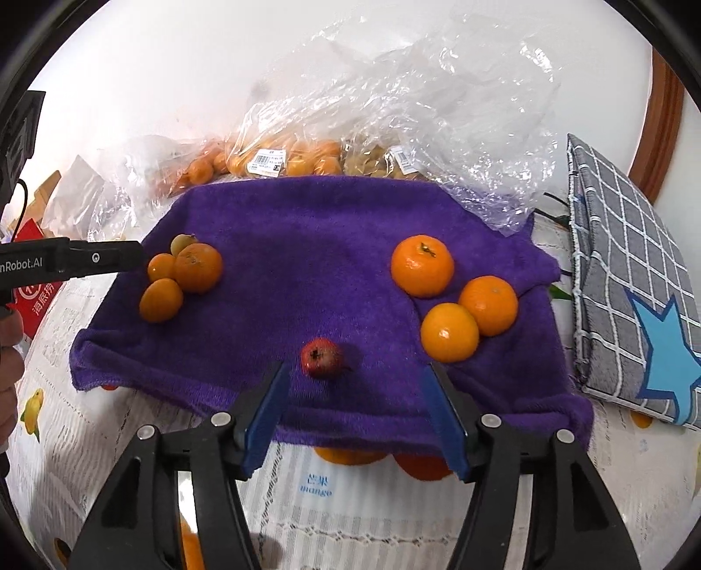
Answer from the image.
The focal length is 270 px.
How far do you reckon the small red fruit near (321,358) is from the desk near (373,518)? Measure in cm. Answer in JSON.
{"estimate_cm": 9.2}
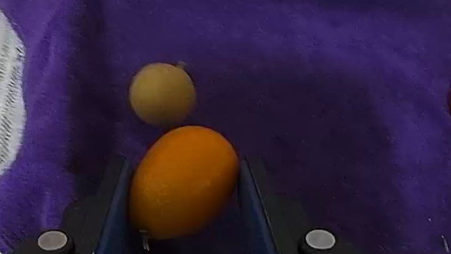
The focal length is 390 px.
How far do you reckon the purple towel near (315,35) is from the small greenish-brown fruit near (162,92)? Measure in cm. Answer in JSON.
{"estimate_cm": 11.7}
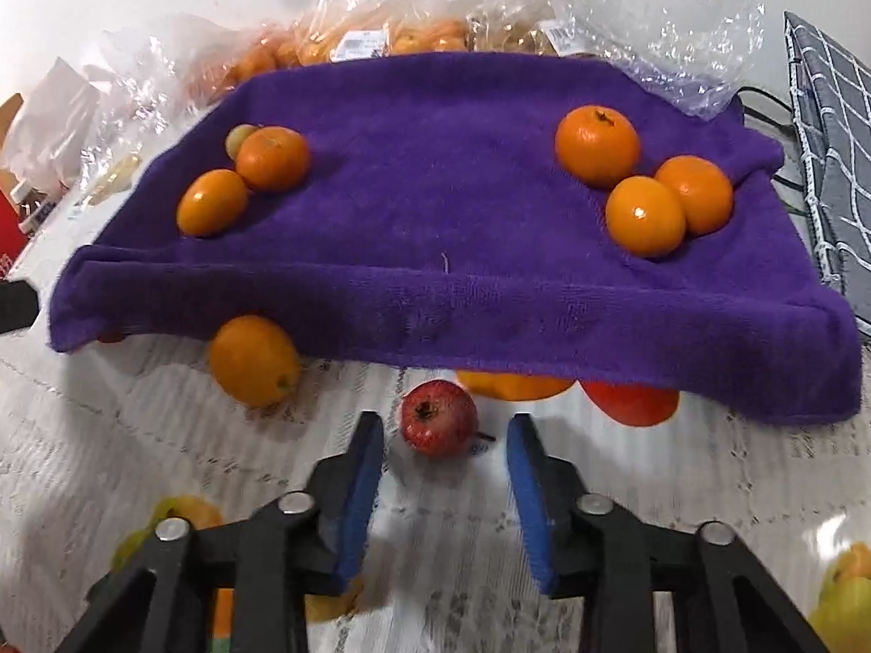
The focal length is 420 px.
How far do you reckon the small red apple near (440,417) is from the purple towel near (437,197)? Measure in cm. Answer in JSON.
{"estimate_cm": 11.6}
